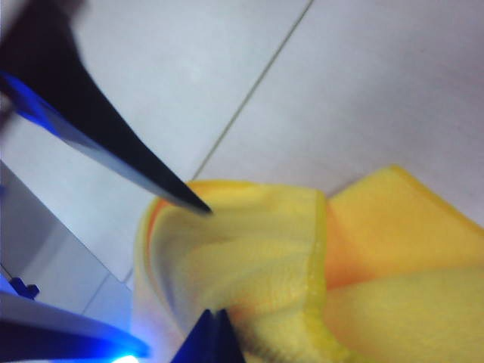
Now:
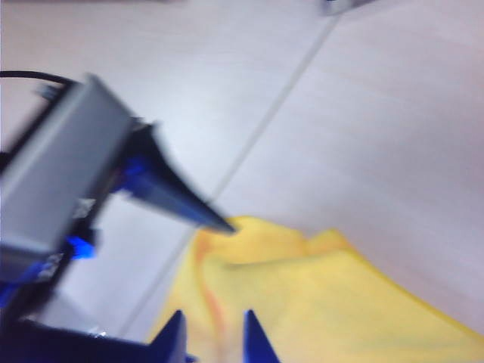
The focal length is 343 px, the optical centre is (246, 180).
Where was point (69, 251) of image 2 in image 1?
moved
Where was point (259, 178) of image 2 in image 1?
[301, 88]
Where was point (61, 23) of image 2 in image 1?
out of view
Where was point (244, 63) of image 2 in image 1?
out of view
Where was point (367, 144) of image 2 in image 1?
[463, 38]
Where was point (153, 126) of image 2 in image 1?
moved
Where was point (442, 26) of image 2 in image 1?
out of view
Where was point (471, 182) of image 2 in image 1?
out of view
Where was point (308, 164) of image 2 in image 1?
[372, 67]
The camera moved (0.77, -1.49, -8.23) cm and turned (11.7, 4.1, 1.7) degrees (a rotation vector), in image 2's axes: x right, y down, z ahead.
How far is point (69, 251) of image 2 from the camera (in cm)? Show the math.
Match in image 1: it moved, so can't triangulate
Depth ≈ 18.2 cm
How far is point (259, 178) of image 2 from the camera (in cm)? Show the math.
Match in image 1: (301, 88)
Lens distortion: small
Corrected for the turn = (301, 88) rotated by (-11.7, -4.1, -1.7) degrees = (273, 159)
Shift in y = 159 - 178 = -19 px
Pixels from centre = 159 - 180 = -21 px
Depth = (focal length * move down - pixels from centre * move ahead) / shift = (343 * (-1.49) - (-21) * (-8.23)) / (-19) = (-511.07 - 172.83) / (-19) = -683.9 / (-19) = 36.0 cm
